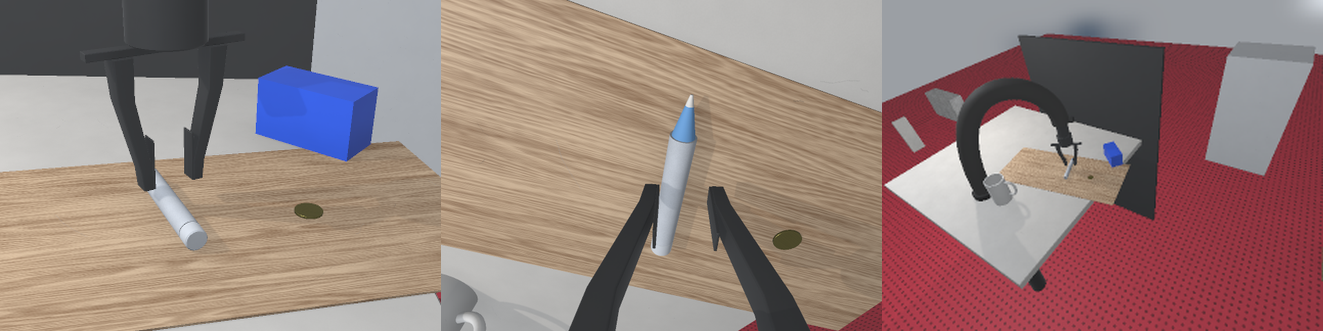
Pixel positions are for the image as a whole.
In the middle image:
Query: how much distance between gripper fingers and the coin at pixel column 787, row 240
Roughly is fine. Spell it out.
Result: four inches
